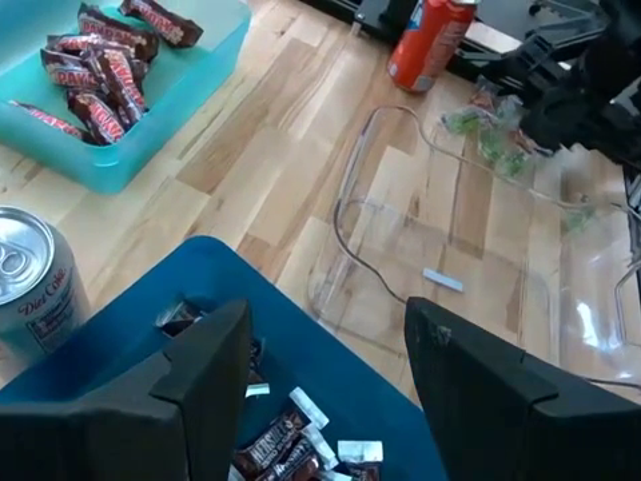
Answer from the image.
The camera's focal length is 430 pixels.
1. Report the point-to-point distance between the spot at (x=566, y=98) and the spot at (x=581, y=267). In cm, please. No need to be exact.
18 cm
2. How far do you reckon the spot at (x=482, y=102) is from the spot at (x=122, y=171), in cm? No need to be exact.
47 cm
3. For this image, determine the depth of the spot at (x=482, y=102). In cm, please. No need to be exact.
60 cm
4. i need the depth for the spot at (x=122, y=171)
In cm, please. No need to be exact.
35 cm
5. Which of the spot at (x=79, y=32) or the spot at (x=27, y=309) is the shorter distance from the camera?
the spot at (x=27, y=309)
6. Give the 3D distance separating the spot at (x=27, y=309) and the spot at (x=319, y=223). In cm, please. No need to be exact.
26 cm
